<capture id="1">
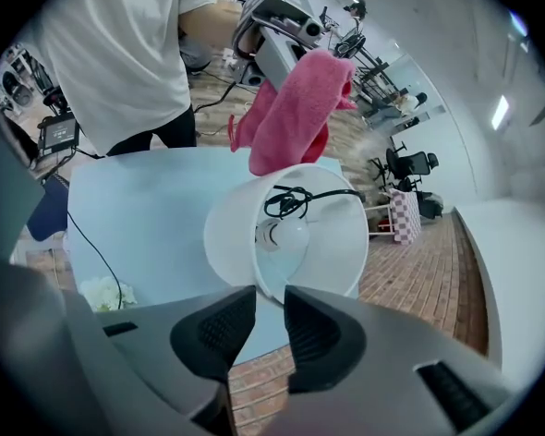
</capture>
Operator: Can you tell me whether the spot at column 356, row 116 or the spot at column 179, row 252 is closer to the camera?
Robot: The spot at column 179, row 252.
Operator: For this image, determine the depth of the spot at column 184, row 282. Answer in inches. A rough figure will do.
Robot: 14 inches.
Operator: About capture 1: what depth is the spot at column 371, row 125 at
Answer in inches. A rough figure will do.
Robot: 102 inches.
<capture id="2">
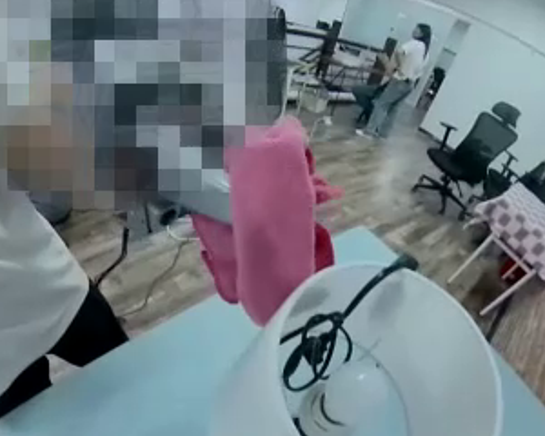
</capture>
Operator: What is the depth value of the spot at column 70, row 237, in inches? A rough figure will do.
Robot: 66 inches.
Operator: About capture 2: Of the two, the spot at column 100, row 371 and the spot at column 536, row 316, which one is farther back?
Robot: The spot at column 536, row 316.
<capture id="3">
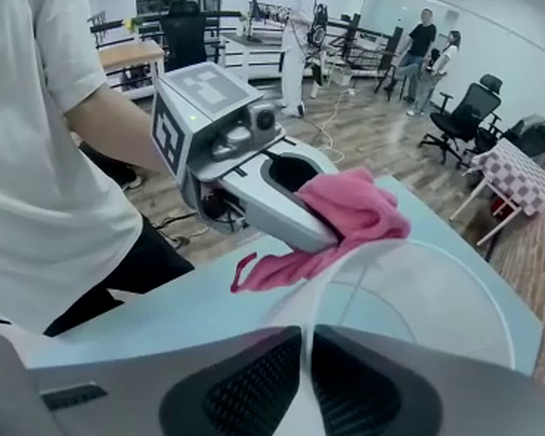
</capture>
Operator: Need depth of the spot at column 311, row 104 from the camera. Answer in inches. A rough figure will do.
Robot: 108 inches.
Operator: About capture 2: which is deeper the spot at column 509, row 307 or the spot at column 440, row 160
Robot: The spot at column 440, row 160.
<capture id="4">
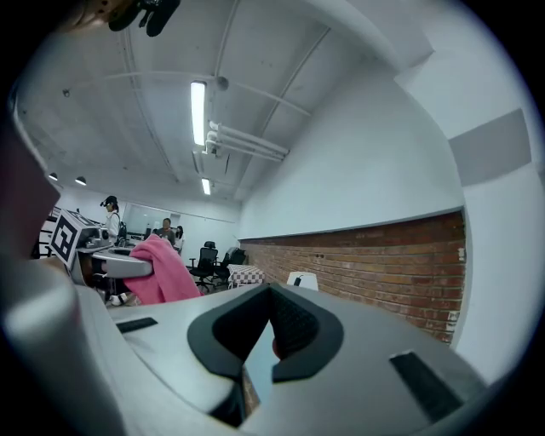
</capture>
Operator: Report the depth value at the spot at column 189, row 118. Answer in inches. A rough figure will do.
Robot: 72 inches.
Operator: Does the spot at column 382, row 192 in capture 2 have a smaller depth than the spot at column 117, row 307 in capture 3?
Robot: No.
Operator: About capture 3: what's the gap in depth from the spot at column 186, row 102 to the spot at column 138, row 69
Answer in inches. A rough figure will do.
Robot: 94 inches.
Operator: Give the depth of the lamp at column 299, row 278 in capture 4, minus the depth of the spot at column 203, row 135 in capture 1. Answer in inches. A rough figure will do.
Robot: -21 inches.
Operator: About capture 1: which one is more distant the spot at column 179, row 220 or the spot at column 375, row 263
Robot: The spot at column 375, row 263.
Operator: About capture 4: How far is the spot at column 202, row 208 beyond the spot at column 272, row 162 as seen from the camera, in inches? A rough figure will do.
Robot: 80 inches.
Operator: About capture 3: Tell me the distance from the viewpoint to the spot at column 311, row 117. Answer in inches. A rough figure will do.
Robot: 99 inches.
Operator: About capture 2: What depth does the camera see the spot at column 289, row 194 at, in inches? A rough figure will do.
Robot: 5 inches.
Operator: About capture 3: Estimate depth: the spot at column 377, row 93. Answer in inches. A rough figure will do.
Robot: 132 inches.
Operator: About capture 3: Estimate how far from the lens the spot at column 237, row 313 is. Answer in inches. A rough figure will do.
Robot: 18 inches.
